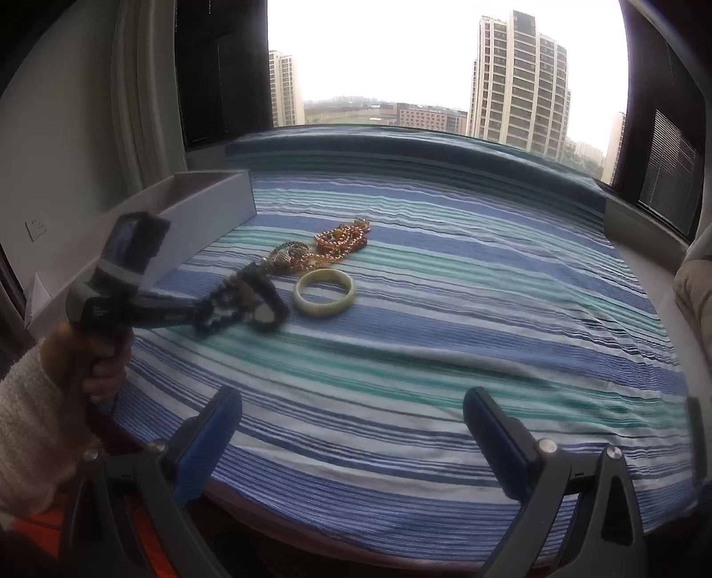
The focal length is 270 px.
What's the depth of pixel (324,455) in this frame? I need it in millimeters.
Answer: 196
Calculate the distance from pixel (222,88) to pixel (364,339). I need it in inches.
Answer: 39.7
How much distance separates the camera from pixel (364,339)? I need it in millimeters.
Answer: 287
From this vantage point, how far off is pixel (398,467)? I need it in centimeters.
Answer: 18.7
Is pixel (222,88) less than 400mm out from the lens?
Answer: no
